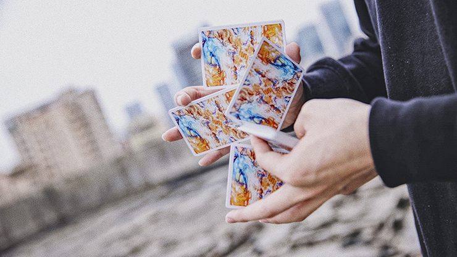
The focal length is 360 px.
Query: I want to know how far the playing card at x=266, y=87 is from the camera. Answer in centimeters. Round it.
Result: The camera sees the playing card at x=266, y=87 at a depth of 39 centimeters.
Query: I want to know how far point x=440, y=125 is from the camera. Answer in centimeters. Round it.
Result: The camera sees point x=440, y=125 at a depth of 23 centimeters.
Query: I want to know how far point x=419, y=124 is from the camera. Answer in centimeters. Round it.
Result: The camera sees point x=419, y=124 at a depth of 23 centimeters.
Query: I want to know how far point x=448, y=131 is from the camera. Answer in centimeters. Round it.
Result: The camera sees point x=448, y=131 at a depth of 23 centimeters.
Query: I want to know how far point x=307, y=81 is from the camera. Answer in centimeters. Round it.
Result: The camera sees point x=307, y=81 at a depth of 44 centimeters.
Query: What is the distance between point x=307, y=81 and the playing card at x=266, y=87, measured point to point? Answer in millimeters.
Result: A straight line from point x=307, y=81 to the playing card at x=266, y=87 would be 74 millimeters long.
